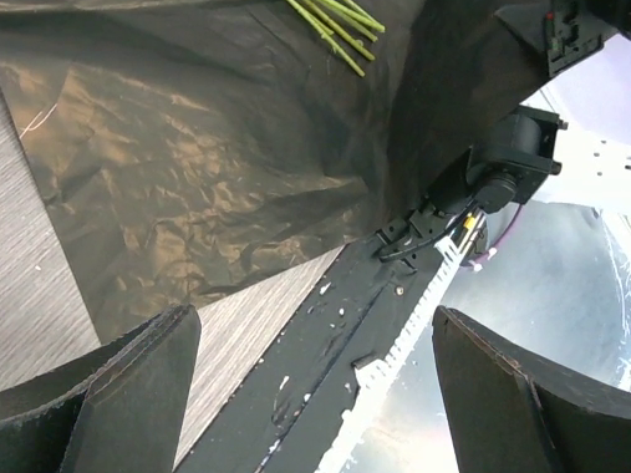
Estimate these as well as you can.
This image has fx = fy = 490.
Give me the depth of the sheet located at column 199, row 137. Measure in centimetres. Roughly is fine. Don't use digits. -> forty-two centimetres
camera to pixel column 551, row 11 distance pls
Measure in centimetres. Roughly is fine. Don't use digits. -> thirty-six centimetres
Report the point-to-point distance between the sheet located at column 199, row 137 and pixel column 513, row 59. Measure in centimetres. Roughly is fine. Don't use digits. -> twenty-eight centimetres
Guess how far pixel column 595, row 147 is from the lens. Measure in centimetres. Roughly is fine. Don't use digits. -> forty-three centimetres
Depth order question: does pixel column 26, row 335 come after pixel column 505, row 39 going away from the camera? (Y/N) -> N
